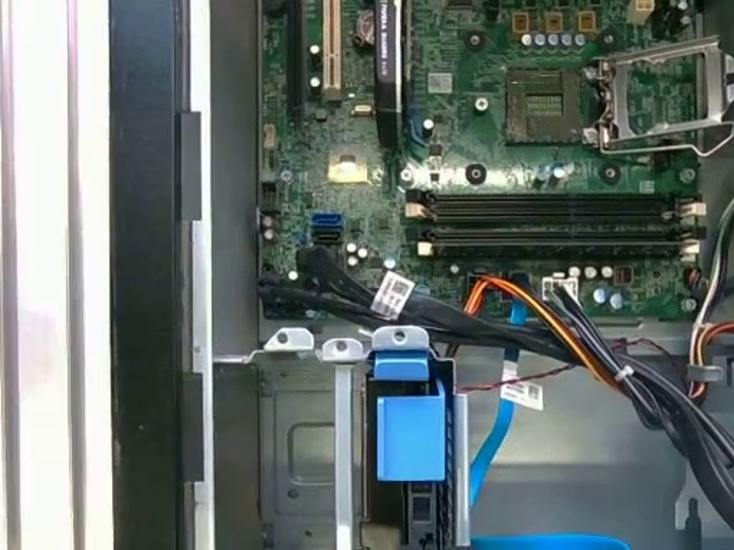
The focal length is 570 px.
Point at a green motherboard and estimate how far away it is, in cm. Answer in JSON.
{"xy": [441, 193], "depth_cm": 31.7}
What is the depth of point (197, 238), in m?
0.166
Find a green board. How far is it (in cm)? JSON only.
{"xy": [461, 79], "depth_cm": 31.7}
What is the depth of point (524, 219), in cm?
31.0
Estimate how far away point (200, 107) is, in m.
0.166
